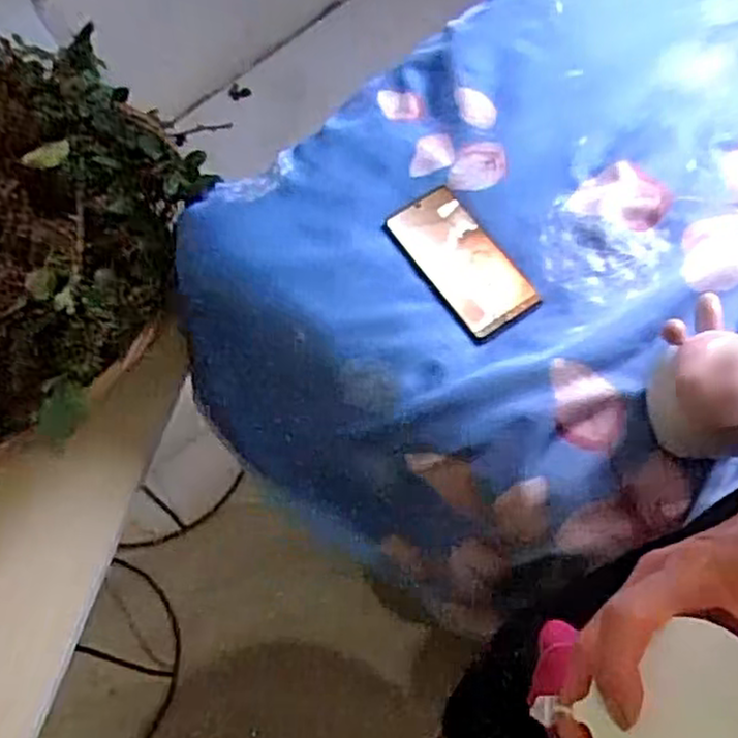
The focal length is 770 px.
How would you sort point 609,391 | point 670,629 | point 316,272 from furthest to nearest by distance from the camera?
point 316,272
point 609,391
point 670,629

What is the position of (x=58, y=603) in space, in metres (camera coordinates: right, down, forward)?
(-0.291, 0.230, 0.789)

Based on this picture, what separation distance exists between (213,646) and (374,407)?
2.169 feet

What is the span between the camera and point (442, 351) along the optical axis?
68.3cm

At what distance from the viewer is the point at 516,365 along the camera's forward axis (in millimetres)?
656

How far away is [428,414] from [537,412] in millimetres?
95

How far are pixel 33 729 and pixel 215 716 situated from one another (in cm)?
44.0

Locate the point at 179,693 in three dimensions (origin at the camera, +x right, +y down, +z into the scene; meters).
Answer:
(-0.266, 0.478, 1.153)

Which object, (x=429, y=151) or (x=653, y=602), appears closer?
(x=653, y=602)

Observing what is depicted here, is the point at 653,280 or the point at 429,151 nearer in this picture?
the point at 653,280

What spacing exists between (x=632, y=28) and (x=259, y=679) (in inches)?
39.29

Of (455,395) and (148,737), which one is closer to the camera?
(455,395)

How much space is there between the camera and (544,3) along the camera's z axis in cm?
84.4

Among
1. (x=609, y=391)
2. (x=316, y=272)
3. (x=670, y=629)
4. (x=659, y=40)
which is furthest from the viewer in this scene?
(x=659, y=40)

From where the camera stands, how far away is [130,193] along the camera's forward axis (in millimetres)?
868

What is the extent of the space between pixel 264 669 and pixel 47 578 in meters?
0.468

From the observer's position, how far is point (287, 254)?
2.443 feet

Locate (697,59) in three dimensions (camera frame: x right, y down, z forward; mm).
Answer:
(355, -329, 803)

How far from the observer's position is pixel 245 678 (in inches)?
45.46

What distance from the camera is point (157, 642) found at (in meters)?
1.166

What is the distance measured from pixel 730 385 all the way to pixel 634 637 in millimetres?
323

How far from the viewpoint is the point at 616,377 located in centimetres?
64.6

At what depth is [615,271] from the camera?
694 millimetres
